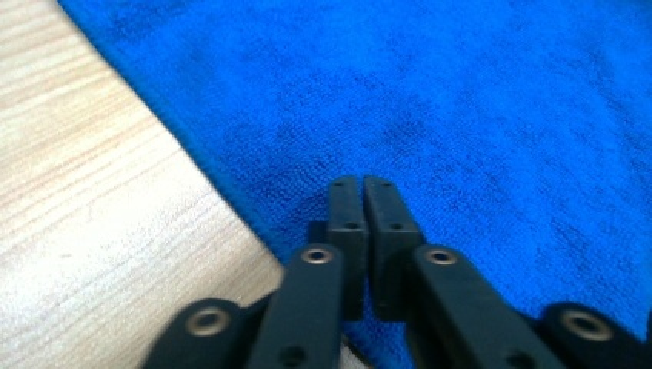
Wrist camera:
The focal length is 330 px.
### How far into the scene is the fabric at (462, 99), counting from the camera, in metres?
0.168 metres

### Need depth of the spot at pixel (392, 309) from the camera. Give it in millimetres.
80 millimetres

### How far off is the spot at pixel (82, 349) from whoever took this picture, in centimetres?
9.3 centimetres

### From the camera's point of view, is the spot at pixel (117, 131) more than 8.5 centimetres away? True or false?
True

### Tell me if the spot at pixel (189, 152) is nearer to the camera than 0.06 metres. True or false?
False

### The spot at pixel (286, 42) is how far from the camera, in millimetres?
151 millimetres

